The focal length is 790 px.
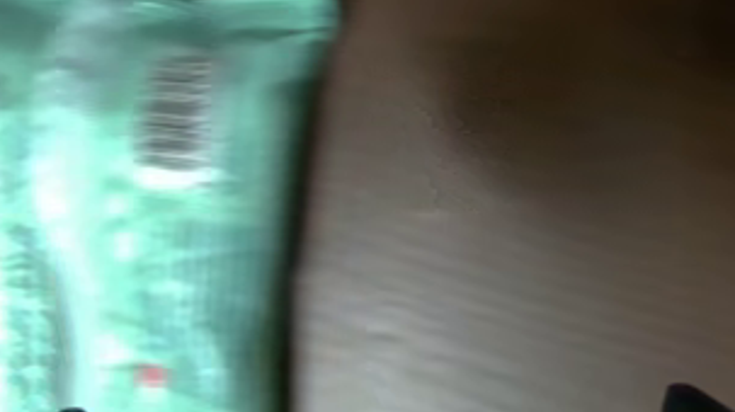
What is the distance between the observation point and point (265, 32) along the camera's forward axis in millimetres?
156

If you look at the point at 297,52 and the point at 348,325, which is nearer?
the point at 297,52

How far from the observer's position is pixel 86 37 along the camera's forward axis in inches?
6.23

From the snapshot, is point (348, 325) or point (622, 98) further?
point (348, 325)

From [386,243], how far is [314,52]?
44mm

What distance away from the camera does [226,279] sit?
0.161 metres

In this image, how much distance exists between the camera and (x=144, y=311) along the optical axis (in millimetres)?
165

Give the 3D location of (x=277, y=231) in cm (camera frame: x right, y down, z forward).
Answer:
(-1.9, 0.5, 16.5)

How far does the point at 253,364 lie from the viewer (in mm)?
168

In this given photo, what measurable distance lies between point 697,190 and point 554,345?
0.139 ft

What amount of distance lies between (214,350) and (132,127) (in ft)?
0.160

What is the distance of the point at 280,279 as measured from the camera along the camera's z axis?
0.179m

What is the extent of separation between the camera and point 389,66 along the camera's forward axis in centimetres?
16.4

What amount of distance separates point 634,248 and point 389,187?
5.1cm

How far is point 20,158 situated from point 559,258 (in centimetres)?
11.3

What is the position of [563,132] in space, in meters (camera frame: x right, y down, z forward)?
(0.039, -0.015, 0.157)

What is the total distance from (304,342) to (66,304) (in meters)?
0.053

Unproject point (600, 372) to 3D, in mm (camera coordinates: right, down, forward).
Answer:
(48, 34, 163)

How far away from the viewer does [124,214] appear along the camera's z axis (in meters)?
0.159

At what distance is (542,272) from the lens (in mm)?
163

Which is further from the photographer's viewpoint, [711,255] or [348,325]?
[348,325]
